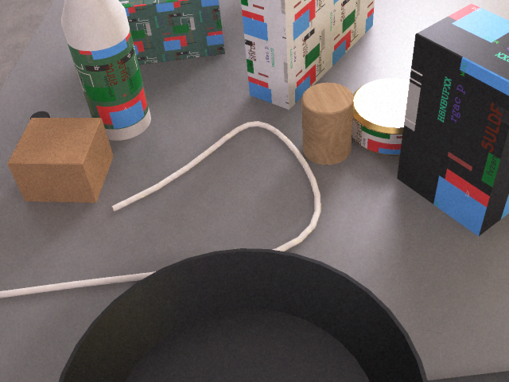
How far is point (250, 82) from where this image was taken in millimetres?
673

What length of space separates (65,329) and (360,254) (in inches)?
9.67

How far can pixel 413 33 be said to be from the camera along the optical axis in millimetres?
752

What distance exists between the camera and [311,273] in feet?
1.541

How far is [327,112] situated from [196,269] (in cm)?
18.7

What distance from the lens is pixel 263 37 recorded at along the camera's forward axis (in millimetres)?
621

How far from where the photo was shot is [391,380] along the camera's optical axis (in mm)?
423

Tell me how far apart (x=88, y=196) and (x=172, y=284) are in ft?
0.511

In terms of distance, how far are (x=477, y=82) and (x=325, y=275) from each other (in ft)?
0.578

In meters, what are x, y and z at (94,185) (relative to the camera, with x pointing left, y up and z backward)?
(0.148, 0.005, -0.583)

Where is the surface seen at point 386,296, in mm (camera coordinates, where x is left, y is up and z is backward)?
(-104, -83, -495)

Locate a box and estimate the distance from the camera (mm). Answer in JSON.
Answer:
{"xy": [62, 160], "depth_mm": 558}

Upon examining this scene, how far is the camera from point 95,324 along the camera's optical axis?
0.443 meters

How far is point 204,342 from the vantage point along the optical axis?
0.473 meters

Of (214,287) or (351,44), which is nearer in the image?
(214,287)

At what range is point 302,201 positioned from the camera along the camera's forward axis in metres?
0.572

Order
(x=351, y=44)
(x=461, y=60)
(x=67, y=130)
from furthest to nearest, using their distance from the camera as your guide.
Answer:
1. (x=351, y=44)
2. (x=67, y=130)
3. (x=461, y=60)

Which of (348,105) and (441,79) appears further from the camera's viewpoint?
(348,105)
